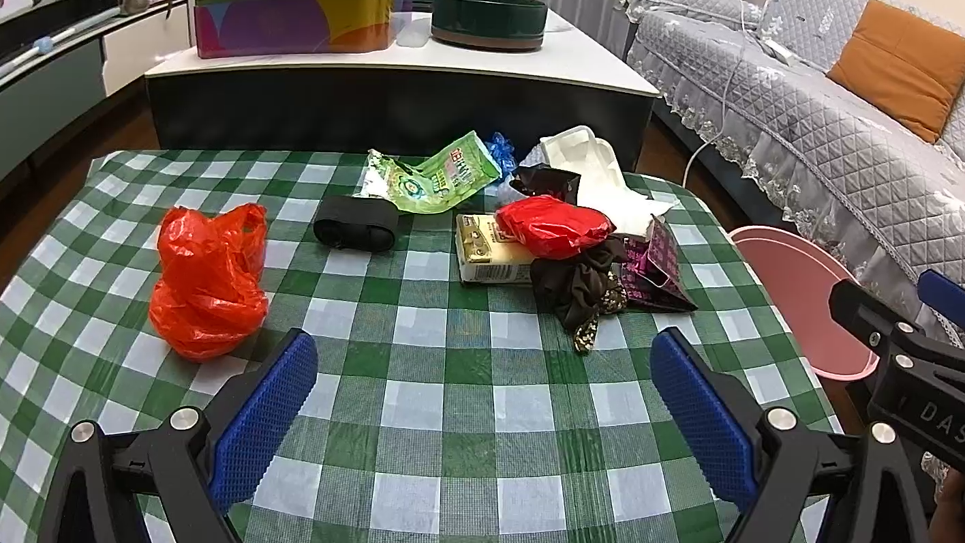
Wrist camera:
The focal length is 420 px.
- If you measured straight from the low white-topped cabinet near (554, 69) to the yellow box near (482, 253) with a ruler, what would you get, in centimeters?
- around 23.8 centimeters
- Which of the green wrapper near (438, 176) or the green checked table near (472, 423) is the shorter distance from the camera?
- the green checked table
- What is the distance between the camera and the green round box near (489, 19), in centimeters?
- around 43.1 centimeters
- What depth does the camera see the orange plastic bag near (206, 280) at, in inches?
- around 7.1 inches
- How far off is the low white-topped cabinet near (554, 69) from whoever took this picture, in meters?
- around 0.420 meters
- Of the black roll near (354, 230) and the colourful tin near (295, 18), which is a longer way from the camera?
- the colourful tin
